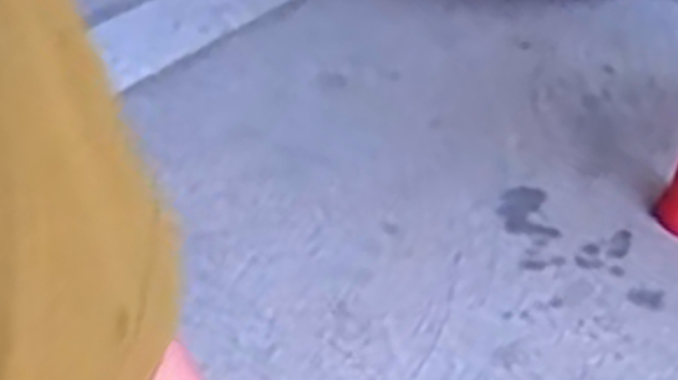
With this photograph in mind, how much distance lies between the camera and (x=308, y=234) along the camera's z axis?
1.282 meters

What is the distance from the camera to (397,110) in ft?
4.904

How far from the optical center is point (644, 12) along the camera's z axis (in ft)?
5.658

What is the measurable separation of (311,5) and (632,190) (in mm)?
566

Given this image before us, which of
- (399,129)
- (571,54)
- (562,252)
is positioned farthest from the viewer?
(571,54)

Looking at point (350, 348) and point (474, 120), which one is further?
point (474, 120)

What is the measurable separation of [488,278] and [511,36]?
19.57 inches

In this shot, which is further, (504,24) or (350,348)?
(504,24)

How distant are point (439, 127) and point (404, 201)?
14.6 cm

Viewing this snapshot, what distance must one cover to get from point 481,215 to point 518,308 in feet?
0.492

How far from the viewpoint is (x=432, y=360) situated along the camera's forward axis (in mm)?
1117

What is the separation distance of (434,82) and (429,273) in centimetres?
37.1

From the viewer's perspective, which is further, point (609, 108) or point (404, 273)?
point (609, 108)

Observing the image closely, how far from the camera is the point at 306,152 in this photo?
144.1 cm

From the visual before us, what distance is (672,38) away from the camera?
5.480 feet

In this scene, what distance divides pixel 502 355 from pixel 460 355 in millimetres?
37

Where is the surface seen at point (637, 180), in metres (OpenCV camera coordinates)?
(0.316, -0.009, 1.357)

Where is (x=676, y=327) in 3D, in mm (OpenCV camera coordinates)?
(311, 127, 1186)

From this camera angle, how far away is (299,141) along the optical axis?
1.454m

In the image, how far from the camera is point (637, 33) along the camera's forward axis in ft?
5.504

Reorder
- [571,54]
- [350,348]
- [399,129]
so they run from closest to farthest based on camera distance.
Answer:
[350,348], [399,129], [571,54]

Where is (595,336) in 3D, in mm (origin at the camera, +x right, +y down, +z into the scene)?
(234, 134, 1179)

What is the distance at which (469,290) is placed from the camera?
3.953ft
